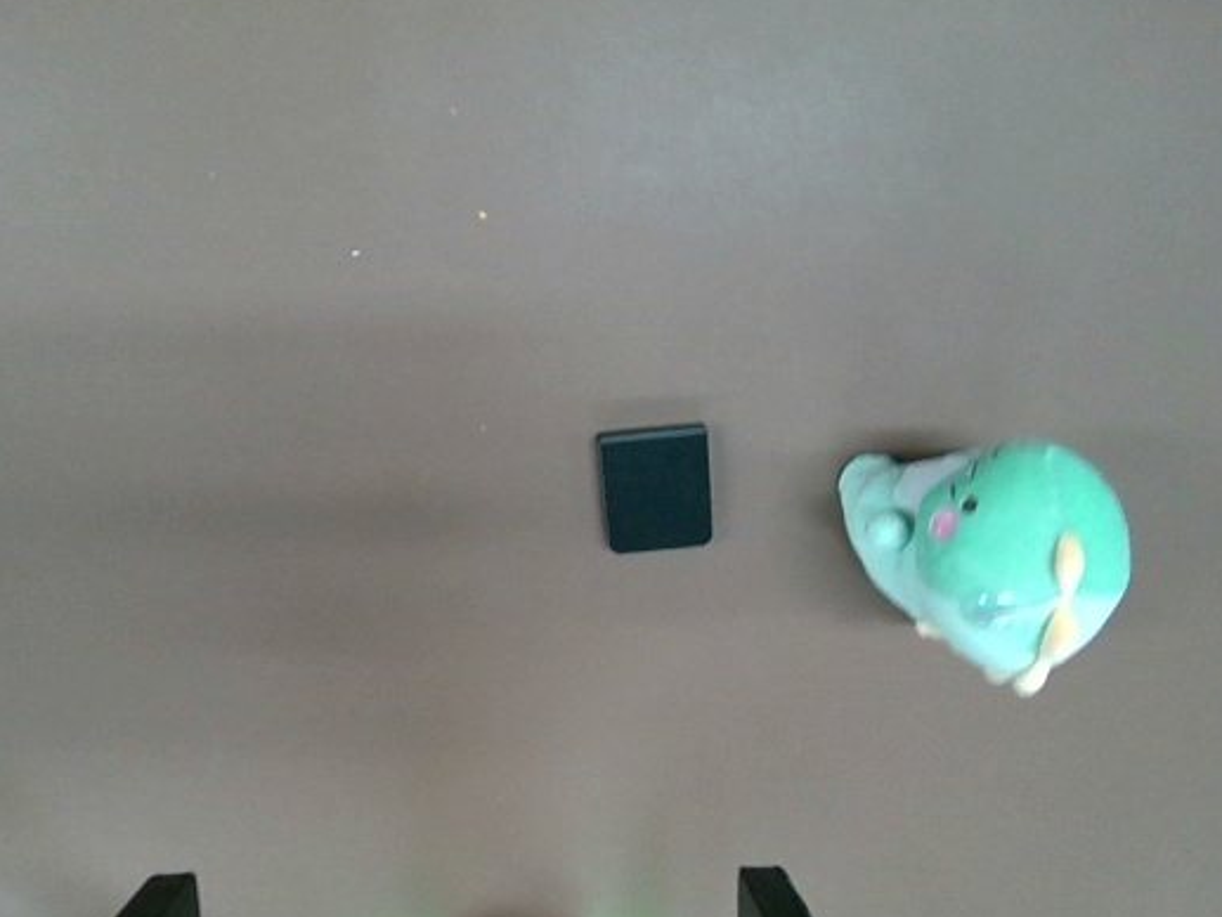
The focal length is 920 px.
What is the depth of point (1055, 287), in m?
0.566
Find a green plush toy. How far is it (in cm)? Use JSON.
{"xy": [993, 544], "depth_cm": 45.6}
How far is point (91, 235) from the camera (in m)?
0.575
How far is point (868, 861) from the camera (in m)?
0.727
